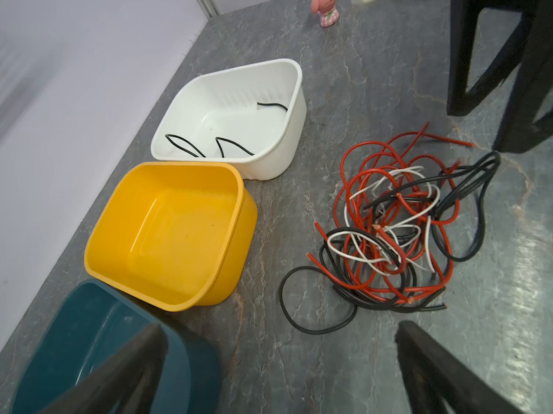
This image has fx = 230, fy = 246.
Of the right or left border of the picture, which does the dark teal rectangular plastic tub at x=100, y=319 sit nearer to?
A. right
B. left
B
Want the dark teal rectangular plastic tub at x=100, y=319 farther from the image centre? Push it from which side, left or right?
A. left
B. right
B
